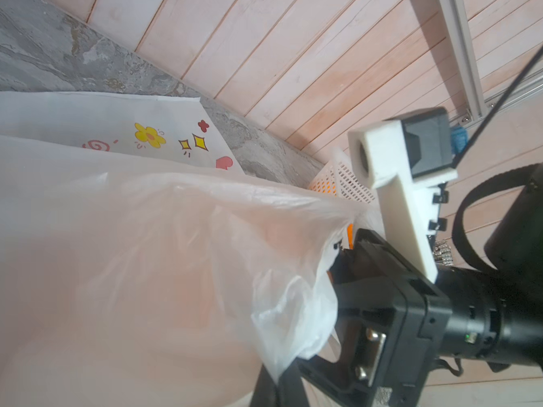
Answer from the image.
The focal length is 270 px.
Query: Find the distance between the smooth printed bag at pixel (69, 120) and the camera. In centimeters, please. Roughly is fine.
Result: 29 centimeters
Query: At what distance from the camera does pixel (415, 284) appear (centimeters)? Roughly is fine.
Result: 14 centimeters
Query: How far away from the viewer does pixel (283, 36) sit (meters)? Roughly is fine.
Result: 0.46 meters
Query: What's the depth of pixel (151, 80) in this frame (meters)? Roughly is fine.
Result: 0.40 meters
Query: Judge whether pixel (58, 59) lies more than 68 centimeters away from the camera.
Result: no
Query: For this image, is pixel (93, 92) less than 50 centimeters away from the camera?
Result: yes
